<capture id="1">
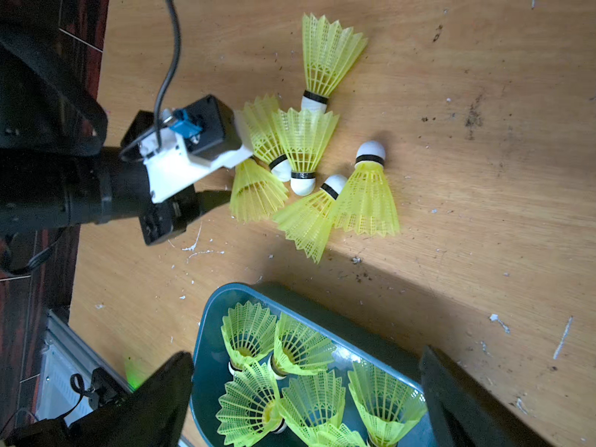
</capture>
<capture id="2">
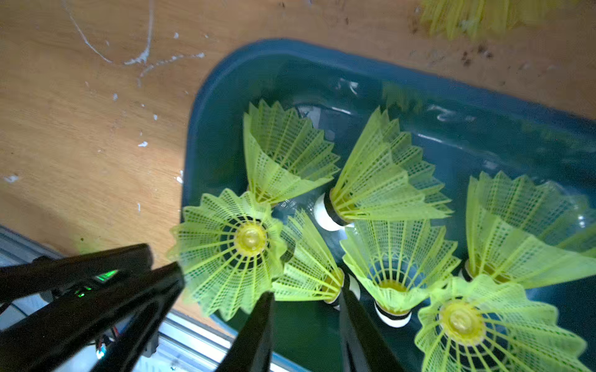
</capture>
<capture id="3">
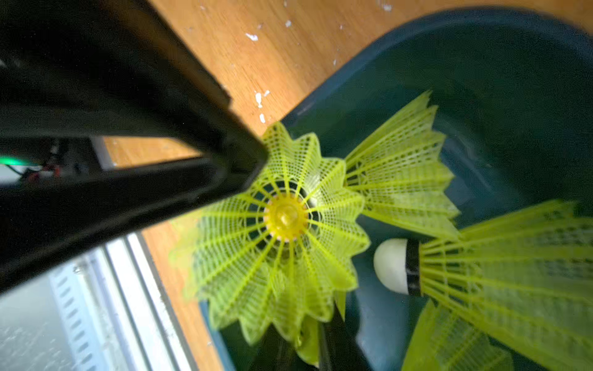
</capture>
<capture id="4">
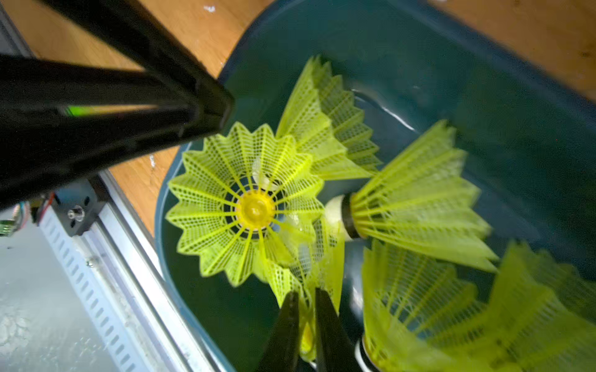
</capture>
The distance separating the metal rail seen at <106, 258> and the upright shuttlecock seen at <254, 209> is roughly 218mm.
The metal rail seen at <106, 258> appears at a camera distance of 224mm.
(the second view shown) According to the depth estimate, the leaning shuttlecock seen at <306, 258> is 144mm from the camera.
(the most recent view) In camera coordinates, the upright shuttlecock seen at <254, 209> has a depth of 119mm.
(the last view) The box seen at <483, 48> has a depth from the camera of 61mm.
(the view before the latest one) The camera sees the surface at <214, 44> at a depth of 178mm.
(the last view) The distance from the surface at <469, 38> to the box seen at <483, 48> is 5mm.
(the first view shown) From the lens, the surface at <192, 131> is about 181mm away.
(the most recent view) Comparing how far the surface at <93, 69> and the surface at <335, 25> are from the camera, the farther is the surface at <335, 25>.
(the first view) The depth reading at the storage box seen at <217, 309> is 263mm.
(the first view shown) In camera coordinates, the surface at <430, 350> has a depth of 93mm.
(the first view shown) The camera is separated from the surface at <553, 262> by 184mm.
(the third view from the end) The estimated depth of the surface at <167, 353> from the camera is 273mm.
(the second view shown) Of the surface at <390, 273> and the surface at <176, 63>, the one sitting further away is the surface at <176, 63>.
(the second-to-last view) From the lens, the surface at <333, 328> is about 73mm away.
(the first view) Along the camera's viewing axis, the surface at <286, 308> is 214mm out.
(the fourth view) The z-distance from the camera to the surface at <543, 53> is 107mm.
